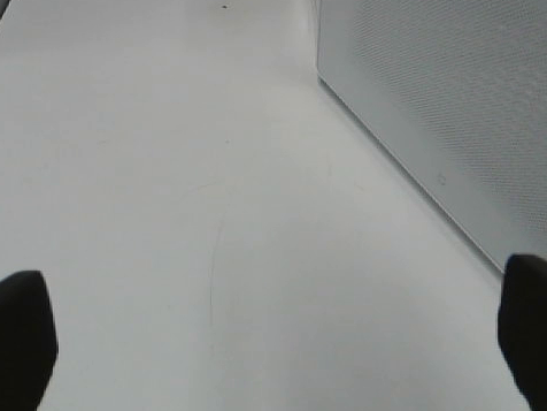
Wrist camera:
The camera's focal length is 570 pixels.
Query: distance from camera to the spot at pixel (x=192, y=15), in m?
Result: 0.620 m
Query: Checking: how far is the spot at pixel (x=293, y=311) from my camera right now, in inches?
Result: 15.6 in
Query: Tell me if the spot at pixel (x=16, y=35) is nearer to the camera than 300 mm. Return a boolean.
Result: false
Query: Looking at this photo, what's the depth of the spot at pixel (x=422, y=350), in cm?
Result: 37.9 cm
